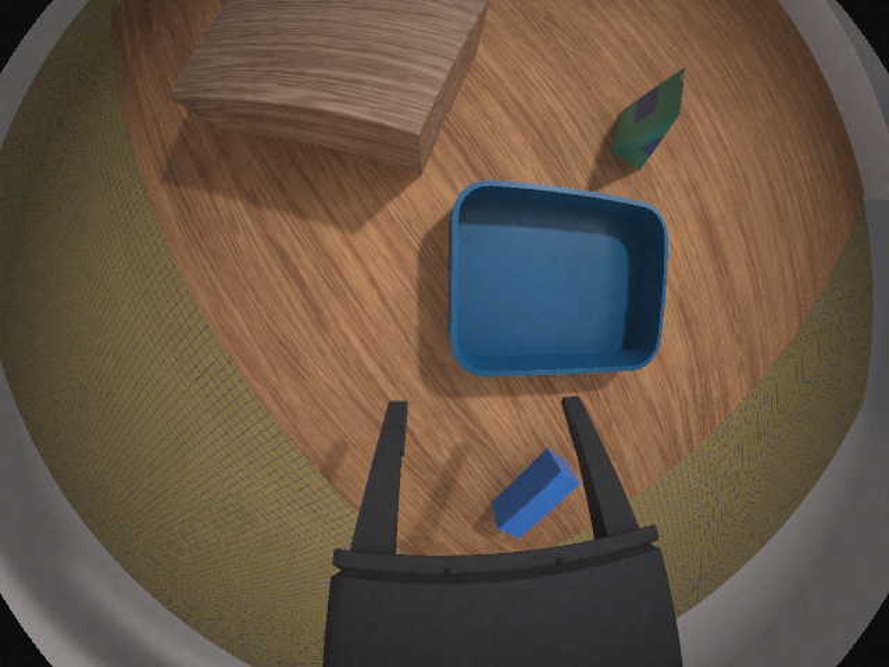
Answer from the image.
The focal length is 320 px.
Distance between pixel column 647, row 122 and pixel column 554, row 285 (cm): 13.1
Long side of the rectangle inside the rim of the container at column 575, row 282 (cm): 13.7
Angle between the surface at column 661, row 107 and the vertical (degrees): 0
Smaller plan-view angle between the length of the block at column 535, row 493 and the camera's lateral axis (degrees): 52
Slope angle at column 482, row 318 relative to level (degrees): 0
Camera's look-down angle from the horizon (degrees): 78
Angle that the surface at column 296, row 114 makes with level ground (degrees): 90
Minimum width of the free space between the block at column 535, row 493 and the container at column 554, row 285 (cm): 7.5
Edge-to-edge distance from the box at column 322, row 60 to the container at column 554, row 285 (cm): 2.9
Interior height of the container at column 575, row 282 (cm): 3.2
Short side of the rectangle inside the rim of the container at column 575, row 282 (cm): 10.4
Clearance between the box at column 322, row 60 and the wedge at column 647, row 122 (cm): 11.8
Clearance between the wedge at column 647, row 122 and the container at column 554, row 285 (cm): 4.0
